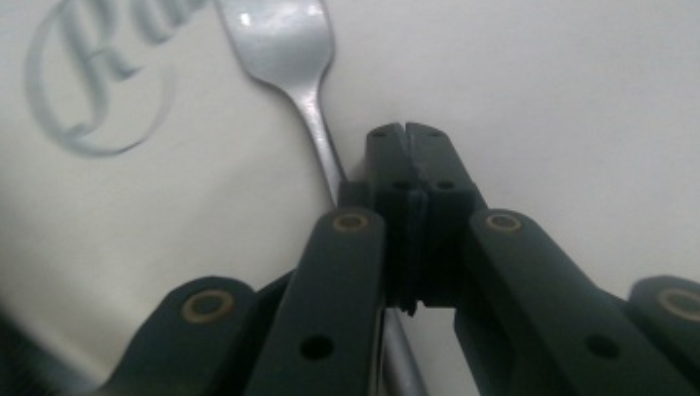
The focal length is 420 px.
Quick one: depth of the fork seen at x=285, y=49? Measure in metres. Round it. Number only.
0.10

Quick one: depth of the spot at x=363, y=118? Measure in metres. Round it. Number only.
0.11

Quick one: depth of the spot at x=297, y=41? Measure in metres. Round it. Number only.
0.10

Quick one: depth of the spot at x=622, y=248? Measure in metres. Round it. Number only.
0.12

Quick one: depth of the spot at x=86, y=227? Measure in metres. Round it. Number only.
0.10

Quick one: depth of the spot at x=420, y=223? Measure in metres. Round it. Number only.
0.08

